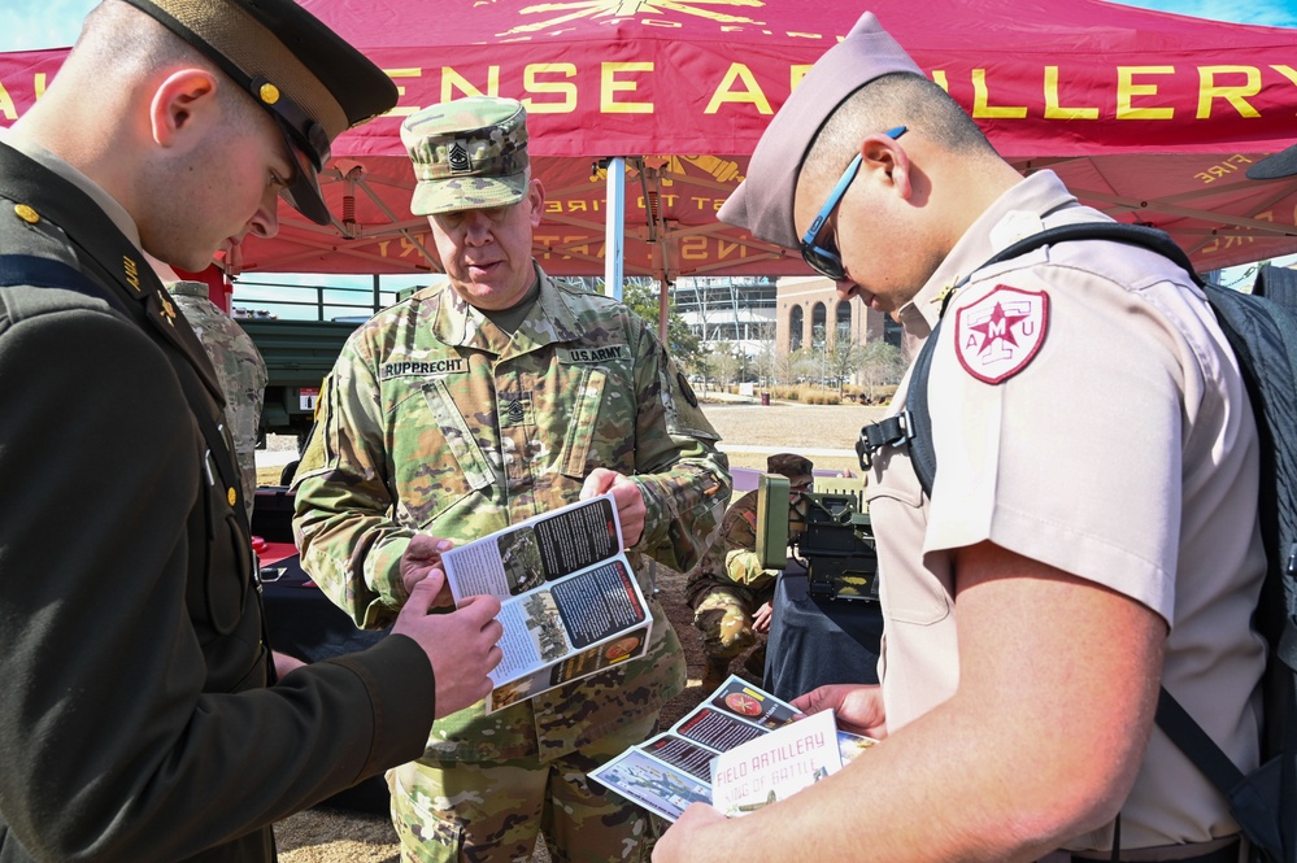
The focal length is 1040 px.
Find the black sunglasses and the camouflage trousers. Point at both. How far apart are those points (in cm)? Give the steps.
Black sunglasses: at (827, 252), depth ~ 102.5 cm
Camouflage trousers: at (522, 807), depth ~ 146.3 cm
Difference in the image plane ~ 79.0 cm
Depth difference = 146.3 - 102.5 = 43.8 cm
Distance = sqrt(difference in the image plane**2 + depth difference**2) = sqrt(79.0**2 + 43.8**2) = 90.3 cm
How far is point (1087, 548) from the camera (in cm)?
67.6
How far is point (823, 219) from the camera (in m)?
0.984
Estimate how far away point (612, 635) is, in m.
1.278
